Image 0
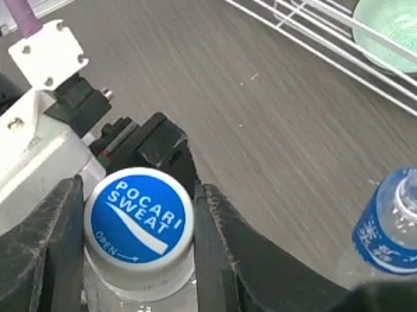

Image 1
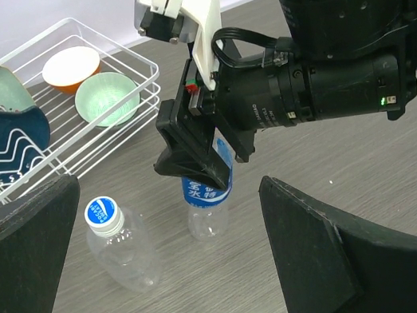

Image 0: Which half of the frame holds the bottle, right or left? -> Right.
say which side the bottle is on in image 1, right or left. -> Left.
